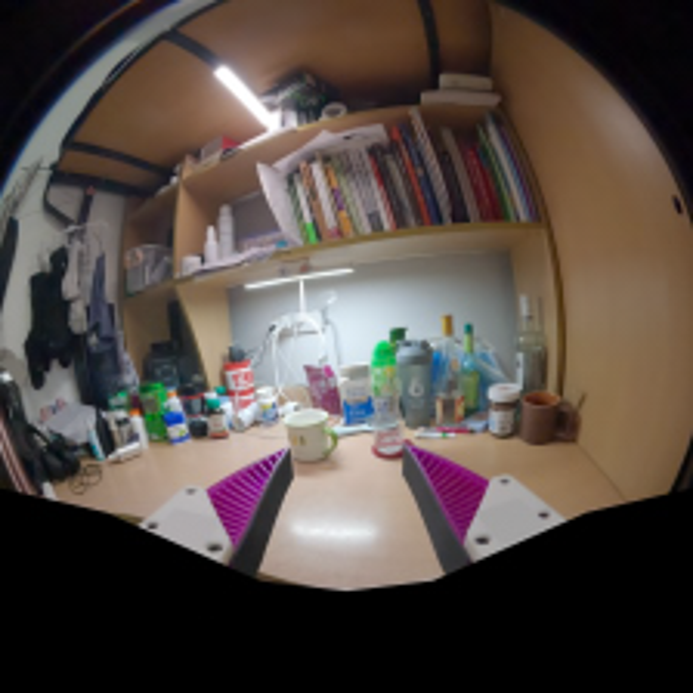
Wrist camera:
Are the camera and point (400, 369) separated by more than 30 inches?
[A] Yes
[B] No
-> B
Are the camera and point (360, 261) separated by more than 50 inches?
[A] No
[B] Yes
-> A
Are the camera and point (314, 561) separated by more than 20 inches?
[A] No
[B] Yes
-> A
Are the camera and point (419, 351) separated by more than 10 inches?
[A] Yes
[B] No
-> A
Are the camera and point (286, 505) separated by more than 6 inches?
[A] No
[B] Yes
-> B
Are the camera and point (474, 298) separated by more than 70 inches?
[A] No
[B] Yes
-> A
